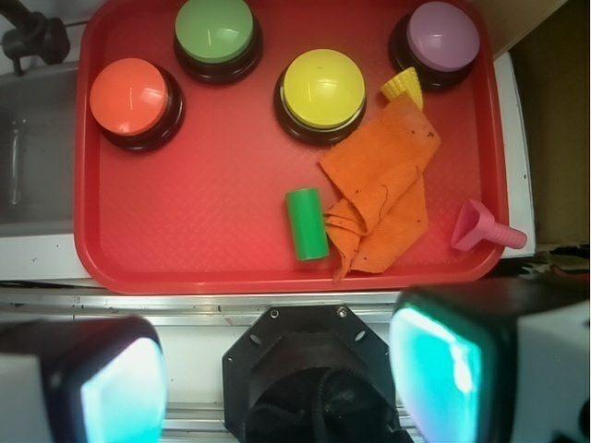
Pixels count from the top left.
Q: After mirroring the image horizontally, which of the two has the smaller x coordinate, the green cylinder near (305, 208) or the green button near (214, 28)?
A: the green cylinder
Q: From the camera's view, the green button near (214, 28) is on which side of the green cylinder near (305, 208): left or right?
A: left
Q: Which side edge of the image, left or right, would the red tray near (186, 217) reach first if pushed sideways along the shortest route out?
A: left
